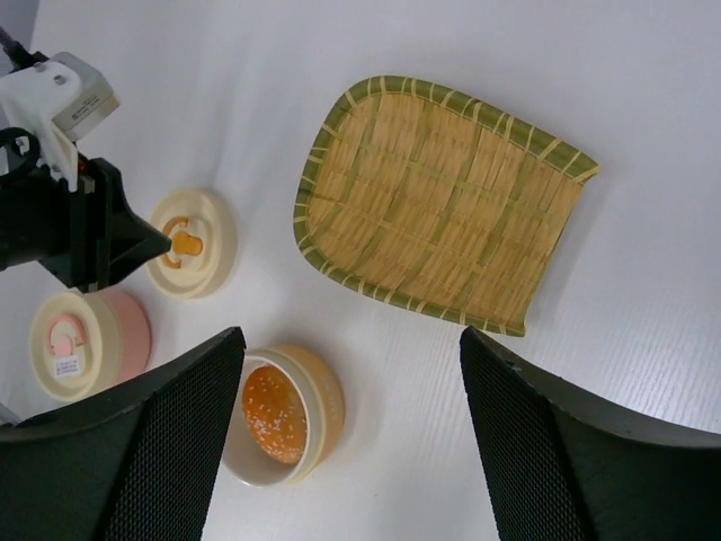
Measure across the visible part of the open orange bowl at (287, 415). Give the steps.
True span ≈ 11.2 cm
Opposite edges: (272, 485), (303, 349)
Apparent span = √((303 - 272)² + (485 - 349)²) = 139 px
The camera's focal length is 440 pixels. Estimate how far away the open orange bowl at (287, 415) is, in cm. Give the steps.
Distance from the camera = focal length × true span / apparent span = 440 × 11.2 / 139 = 35.5 cm
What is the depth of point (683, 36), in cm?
29.1
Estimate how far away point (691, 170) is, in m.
0.287
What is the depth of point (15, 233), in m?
0.269
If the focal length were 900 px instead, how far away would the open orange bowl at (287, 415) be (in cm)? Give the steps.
Distance from the camera = focal length × true span / apparent span = 900 × 11.2 / 139 = 72.5 cm
